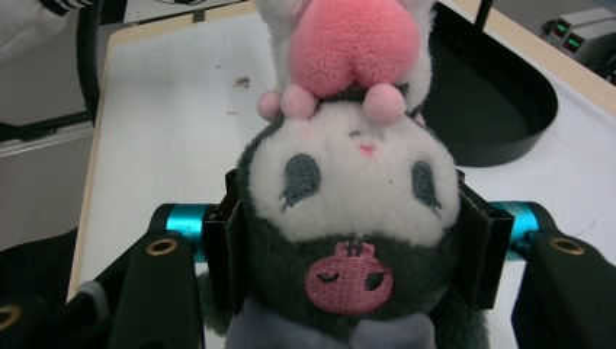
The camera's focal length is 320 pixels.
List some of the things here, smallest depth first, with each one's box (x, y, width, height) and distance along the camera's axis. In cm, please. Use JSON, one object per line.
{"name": "pink and white plush toy", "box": [256, 0, 177, 125], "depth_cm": 6.5}
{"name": "black tray", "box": [423, 3, 135, 164], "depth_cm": 33.0}
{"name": "gray electronic device", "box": [561, 19, 55, 45], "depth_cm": 122.5}
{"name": "gray electronic device", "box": [545, 7, 71, 41], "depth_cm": 129.2}

